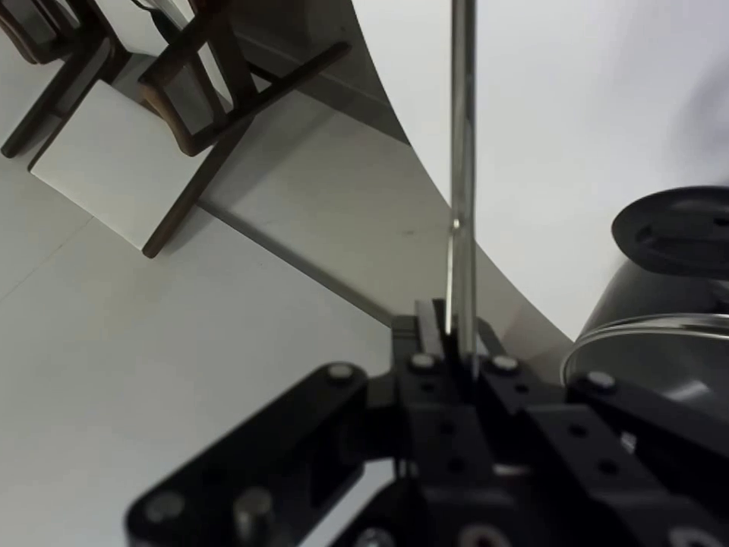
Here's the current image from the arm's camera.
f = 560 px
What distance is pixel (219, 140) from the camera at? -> 120.0 centimetres.
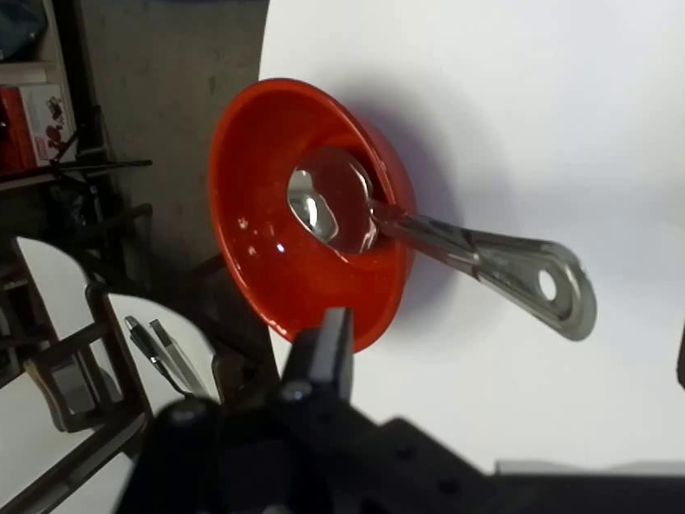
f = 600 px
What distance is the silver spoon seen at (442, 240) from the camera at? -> 23.1 centimetres.
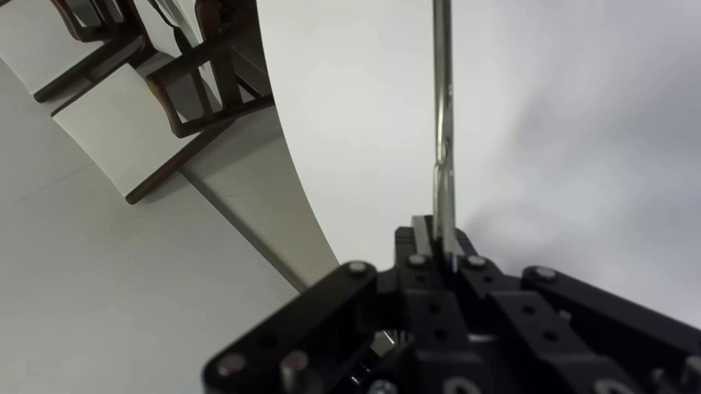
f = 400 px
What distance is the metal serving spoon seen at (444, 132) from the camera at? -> 13.8 centimetres.
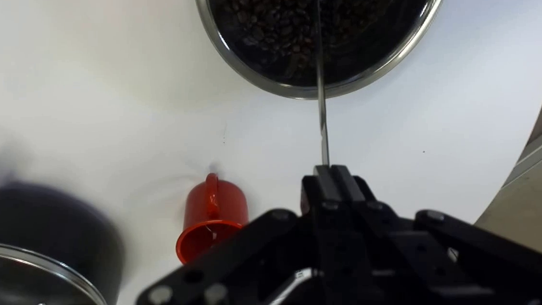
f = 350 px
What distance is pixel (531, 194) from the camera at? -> 150.4 centimetres.
